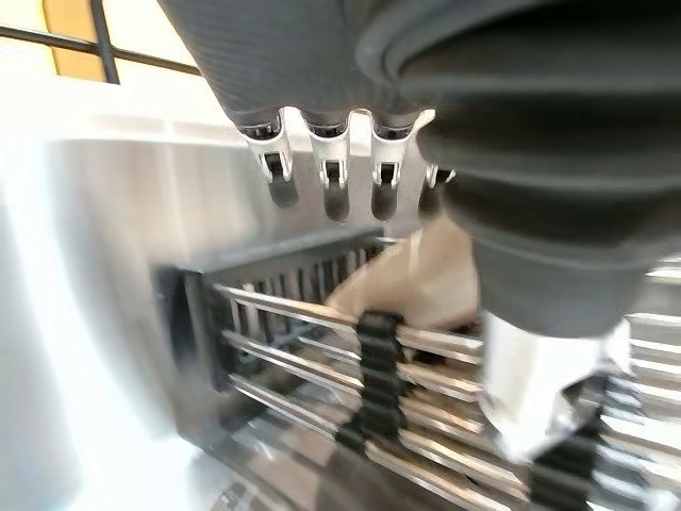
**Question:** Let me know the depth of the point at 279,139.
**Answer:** Roughly 13.4 centimetres from the viewpoint.

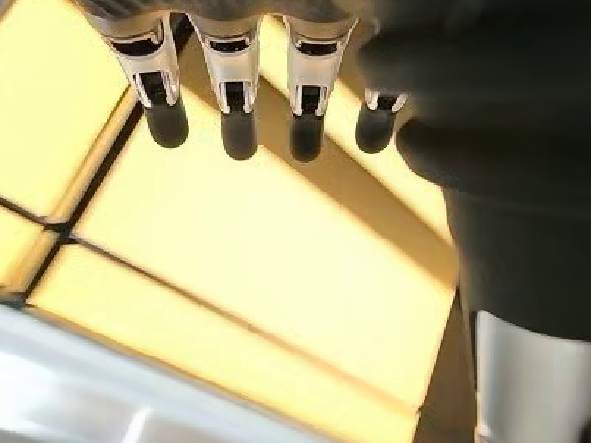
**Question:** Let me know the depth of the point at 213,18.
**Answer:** Roughly 8.8 centimetres from the viewpoint.

